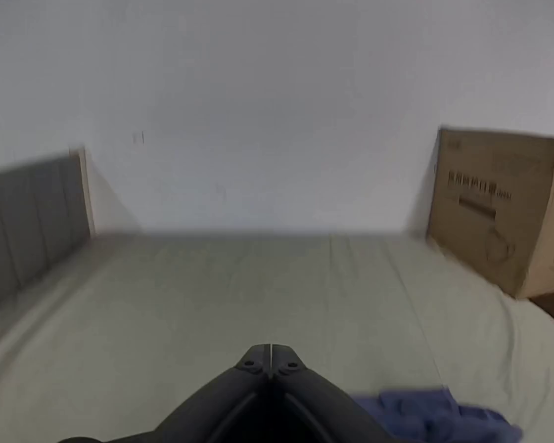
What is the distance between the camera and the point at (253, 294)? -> 67.6 centimeters.
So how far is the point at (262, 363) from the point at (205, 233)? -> Just about 102.5 centimeters.
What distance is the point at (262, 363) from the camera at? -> That's 9.2 centimeters.
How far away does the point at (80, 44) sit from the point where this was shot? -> Roughly 83.4 centimeters from the viewpoint.
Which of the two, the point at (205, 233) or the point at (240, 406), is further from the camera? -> Probably the point at (205, 233).
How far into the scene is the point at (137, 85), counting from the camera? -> Depth: 92.6 centimeters.
